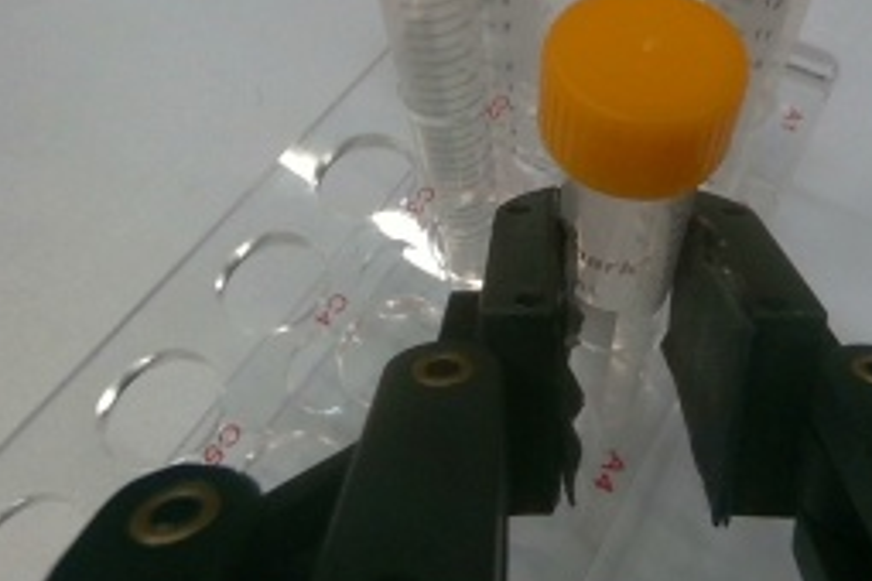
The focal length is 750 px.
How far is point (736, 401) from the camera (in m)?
0.075
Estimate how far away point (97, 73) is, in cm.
23.8
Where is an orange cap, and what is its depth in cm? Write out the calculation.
Location: (644, 56)
Edge pixels: (542, 92), (743, 92)
Apparent span = 743 - 542 = 201 px
True span: about 1.6 cm
Depth = focal length * true span / apparent span = 750 * 1.6 / 201 = 6.0 cm
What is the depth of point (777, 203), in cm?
21.0
